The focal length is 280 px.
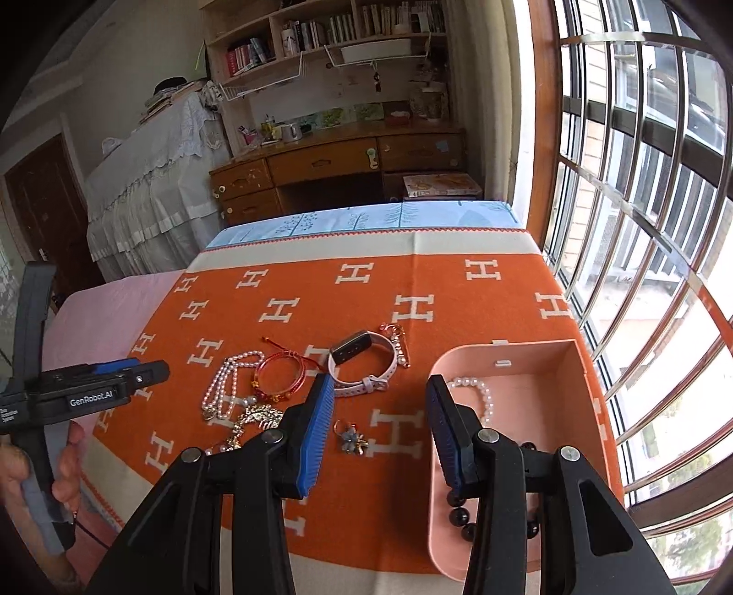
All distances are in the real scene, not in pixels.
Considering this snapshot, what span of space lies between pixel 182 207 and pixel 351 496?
1510 mm

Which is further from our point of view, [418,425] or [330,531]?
[418,425]

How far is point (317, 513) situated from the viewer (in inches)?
7.04

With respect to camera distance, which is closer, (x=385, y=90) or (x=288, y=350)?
(x=288, y=350)

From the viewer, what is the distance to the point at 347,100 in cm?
123.4

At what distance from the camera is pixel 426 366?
0.27 m

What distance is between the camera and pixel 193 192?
110.5 cm

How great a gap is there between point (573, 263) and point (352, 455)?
0.90 meters

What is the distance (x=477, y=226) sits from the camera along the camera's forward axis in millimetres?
438

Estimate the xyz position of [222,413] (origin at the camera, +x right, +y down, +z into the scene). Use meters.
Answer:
(-0.166, 0.105, 0.252)

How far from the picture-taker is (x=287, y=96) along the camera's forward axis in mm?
1199

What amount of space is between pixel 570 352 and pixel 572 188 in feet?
2.22

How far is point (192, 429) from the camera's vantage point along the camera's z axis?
24.0 centimetres

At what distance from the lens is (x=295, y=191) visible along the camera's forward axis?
1.20 meters

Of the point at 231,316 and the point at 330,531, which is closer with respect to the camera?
the point at 330,531

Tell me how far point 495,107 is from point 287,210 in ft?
3.40

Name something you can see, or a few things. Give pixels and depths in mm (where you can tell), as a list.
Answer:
- white pearl bracelet (477, 394)
- pink box (568, 394): 200 mm
- black bead bracelet (463, 517)
- barred window (651, 192)
- gold chain bracelet (401, 343)
- wooden desk (339, 165): 1040 mm

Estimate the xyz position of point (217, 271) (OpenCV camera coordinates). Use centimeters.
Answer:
(-29.9, -8.1, 45.7)
